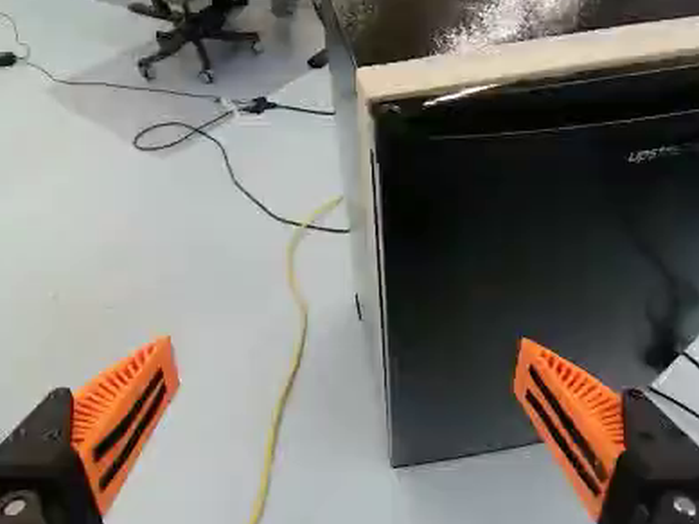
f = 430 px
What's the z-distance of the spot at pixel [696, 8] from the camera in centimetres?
Around 36.8 centimetres.

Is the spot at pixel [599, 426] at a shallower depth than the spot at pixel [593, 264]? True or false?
True

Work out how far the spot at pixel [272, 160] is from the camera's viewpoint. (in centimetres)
Around 164.3 centimetres.

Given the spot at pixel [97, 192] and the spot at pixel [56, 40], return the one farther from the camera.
It's the spot at pixel [56, 40].

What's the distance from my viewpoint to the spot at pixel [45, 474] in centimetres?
Looks like 10.9 centimetres.

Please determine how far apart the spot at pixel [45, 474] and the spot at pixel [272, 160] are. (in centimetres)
Around 161.1 centimetres, point to point.

